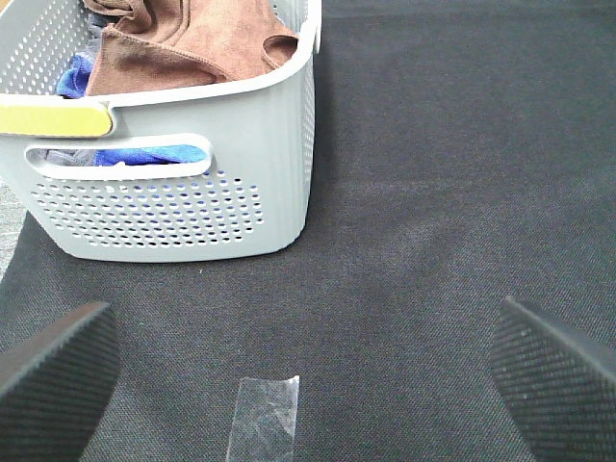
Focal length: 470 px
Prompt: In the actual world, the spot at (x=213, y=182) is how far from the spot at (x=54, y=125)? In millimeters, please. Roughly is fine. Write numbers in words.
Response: one hundred six millimetres

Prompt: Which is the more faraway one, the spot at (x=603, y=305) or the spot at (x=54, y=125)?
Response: the spot at (x=603, y=305)

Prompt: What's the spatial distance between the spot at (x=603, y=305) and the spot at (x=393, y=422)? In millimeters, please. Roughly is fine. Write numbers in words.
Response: one hundred ninety-eight millimetres

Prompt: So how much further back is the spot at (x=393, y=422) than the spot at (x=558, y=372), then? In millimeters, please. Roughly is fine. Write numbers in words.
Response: two hundred forty-six millimetres

